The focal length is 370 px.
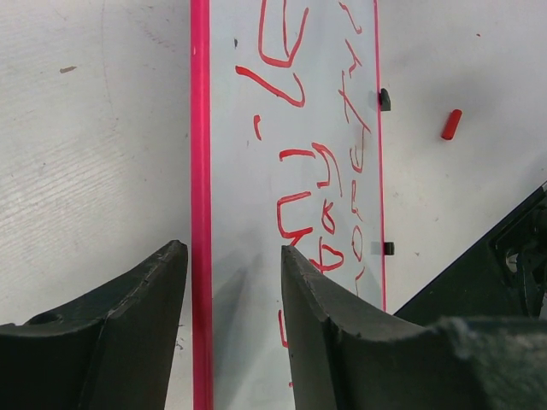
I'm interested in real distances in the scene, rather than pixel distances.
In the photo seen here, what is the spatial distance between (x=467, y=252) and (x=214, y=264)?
41.6 cm

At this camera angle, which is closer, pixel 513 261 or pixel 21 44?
pixel 21 44

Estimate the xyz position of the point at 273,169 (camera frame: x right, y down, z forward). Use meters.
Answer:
(-0.001, -0.017, 0.182)

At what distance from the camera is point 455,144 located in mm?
468

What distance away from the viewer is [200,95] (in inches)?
5.41

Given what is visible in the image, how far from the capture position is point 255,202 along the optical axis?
6.57 inches

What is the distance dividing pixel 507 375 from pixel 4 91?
325mm

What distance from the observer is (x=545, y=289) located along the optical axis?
20.73 inches

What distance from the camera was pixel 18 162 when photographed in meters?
0.26

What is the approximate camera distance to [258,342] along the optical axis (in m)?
0.16

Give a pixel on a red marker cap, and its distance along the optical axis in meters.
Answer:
(450,123), 0.461 meters

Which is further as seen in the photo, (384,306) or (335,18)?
(384,306)

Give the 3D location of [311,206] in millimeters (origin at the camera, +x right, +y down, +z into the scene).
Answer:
(22, 1, 222)

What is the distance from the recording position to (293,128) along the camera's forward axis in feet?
0.67

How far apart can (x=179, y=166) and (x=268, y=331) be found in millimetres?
184

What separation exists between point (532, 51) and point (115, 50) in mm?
570

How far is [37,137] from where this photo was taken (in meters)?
0.26

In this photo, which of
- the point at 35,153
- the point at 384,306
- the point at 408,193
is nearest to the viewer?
the point at 35,153
